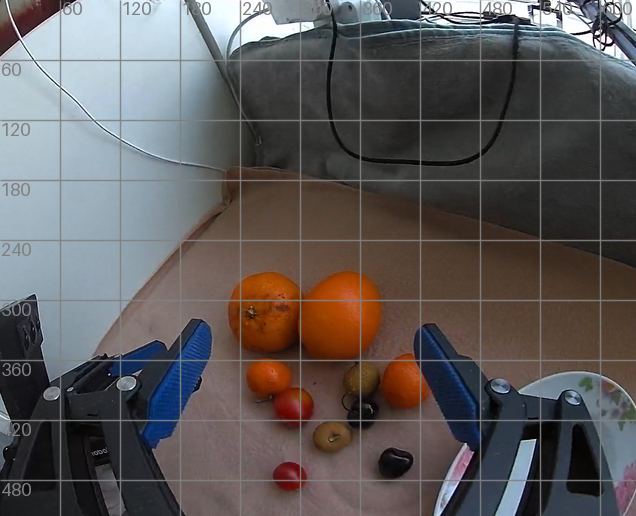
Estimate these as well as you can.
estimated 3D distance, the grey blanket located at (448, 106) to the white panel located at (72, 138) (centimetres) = 40.2
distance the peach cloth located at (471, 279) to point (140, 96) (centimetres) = 43.7
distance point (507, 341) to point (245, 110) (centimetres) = 44.0
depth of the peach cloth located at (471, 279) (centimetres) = 25.4
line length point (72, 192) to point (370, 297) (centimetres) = 35.8
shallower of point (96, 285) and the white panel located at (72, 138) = white panel located at (72, 138)
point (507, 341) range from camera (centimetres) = 20.8
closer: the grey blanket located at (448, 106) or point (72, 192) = grey blanket located at (448, 106)
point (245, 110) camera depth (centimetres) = 38.3
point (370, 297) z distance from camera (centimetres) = 23.9
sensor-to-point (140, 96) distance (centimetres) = 27.3
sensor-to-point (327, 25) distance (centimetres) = 21.9
